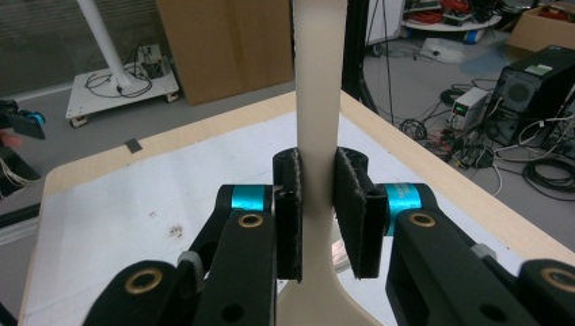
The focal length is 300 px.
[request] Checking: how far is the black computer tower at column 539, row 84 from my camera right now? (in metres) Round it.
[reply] It's roughly 1.21 metres from the lens.
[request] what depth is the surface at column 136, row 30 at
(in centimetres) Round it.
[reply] 224 centimetres from the camera.
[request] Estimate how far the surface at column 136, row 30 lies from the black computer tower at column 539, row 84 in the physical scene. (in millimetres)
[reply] It's about 2521 millimetres.
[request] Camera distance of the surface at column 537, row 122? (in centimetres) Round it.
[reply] Maybe 131 centimetres.
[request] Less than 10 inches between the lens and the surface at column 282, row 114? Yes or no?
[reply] No
